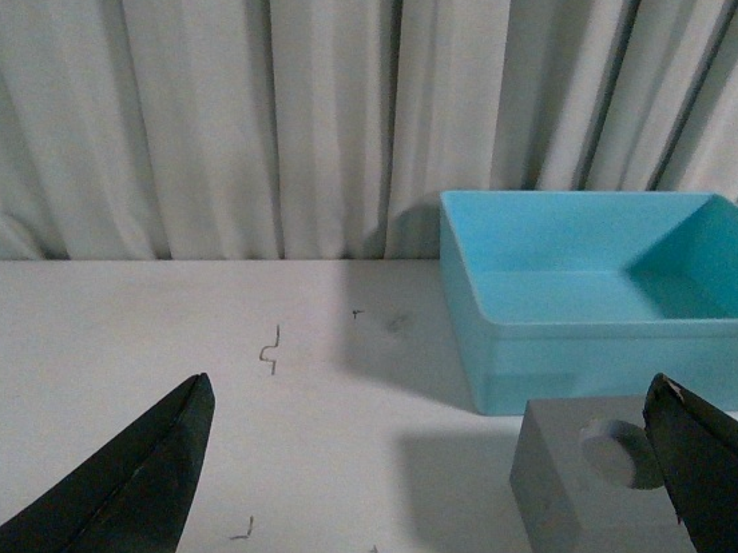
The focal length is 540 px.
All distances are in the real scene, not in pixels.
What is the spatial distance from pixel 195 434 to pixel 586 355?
359mm

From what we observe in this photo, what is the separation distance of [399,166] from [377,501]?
33.6cm

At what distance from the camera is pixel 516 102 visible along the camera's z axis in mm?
553

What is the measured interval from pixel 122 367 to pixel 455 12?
440mm

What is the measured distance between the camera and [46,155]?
539mm

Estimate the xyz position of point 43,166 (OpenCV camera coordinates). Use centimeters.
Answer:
(-33.6, -11.4, 54.5)

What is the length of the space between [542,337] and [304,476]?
0.653 ft

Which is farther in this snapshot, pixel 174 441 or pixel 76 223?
pixel 76 223

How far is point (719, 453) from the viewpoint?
0.081 metres

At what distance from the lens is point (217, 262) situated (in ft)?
2.086

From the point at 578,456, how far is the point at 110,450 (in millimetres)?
285

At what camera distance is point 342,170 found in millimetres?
576

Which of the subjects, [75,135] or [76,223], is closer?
[75,135]

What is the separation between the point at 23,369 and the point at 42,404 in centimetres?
5.5

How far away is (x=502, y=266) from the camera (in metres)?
0.619

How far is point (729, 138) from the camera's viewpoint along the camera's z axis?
574 millimetres

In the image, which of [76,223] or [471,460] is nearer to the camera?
[471,460]

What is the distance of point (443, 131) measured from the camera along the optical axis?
54.1 cm

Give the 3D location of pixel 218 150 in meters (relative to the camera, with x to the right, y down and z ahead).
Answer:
(-0.156, -0.131, 0.551)

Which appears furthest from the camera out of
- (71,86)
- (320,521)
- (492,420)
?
(71,86)

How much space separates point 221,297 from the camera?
57.7 cm

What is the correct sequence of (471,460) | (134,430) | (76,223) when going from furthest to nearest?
(76,223)
(471,460)
(134,430)

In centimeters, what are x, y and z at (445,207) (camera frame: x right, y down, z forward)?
(7.7, -6.9, 53.4)
